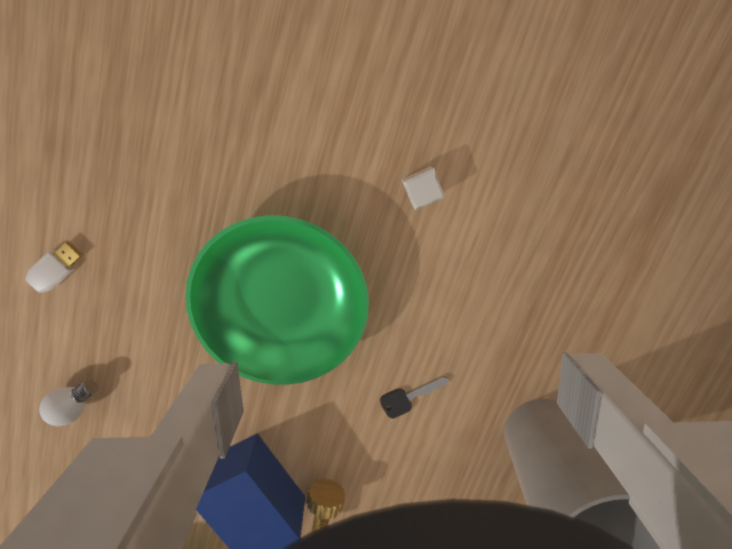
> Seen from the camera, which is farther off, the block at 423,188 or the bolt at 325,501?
bolt
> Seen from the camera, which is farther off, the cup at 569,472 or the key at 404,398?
key
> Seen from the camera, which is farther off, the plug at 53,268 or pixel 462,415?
pixel 462,415
